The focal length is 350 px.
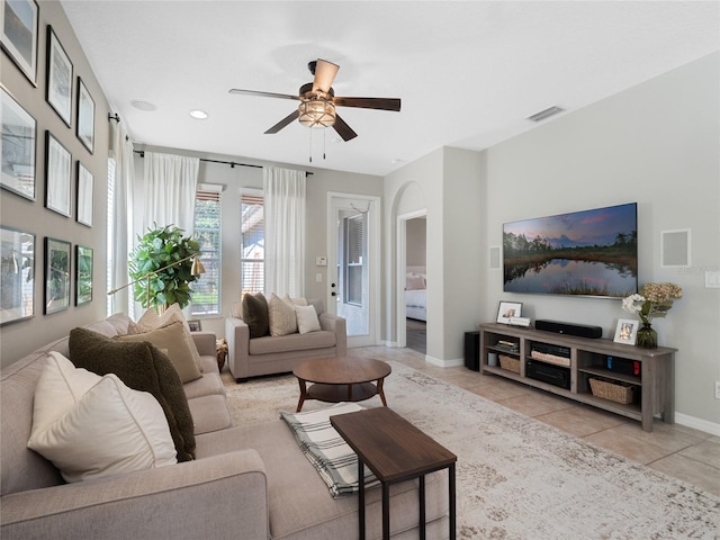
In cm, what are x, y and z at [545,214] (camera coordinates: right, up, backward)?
(200, 60, -382)

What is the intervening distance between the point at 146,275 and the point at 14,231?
2.50 metres

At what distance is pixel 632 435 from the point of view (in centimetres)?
257

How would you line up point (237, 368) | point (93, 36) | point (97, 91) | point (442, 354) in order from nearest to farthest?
point (93, 36), point (97, 91), point (237, 368), point (442, 354)

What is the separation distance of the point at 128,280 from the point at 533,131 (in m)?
4.82

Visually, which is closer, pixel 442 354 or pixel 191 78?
pixel 191 78

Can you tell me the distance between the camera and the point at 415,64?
8.79 feet

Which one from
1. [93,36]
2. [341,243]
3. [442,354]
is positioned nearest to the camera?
[93,36]

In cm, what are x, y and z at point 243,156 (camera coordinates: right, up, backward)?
(-162, 157, -491)

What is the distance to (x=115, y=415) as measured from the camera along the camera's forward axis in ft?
3.39

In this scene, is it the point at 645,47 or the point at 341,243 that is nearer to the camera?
the point at 645,47

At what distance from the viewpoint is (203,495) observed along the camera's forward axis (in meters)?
0.96

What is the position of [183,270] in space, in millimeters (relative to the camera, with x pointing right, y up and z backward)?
(-1960, -6, -3938)

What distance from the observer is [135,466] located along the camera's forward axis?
1.05 meters

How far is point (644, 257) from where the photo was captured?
2.97m

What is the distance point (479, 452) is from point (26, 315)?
2598 millimetres

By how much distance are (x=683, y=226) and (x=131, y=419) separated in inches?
145

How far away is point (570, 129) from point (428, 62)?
1830 mm

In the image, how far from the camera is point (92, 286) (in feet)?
8.70

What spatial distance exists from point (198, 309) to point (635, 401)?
4778 millimetres

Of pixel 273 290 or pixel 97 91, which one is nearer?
pixel 97 91

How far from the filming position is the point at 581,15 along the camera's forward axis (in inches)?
85.7

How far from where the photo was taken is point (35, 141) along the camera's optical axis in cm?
163
